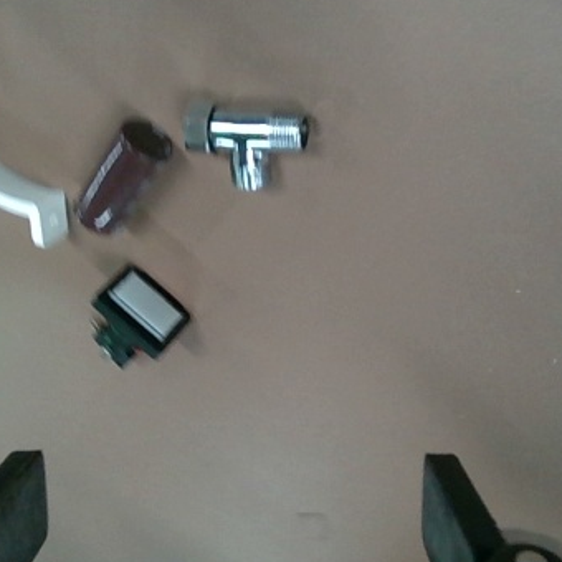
1. In Hebrew reading order, which of the dark cylinder at (126,176) or the chrome tee fitting would be read first?
the chrome tee fitting
2. To correct an aim that landed on the dark cylinder at (126,176) when the chrome tee fitting was the target, which way in the image should it move, left or right?
right
